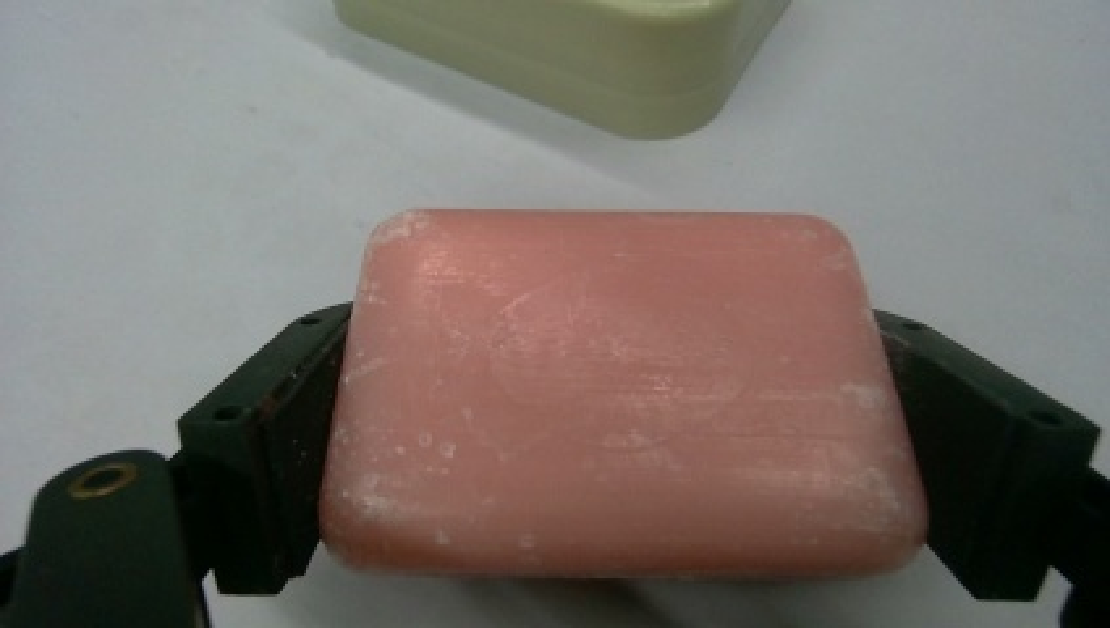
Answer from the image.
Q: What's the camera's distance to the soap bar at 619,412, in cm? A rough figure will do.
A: ~7 centimeters
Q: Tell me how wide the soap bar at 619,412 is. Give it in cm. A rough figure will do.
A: ~5 centimeters
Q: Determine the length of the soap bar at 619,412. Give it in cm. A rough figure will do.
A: ~7 centimeters
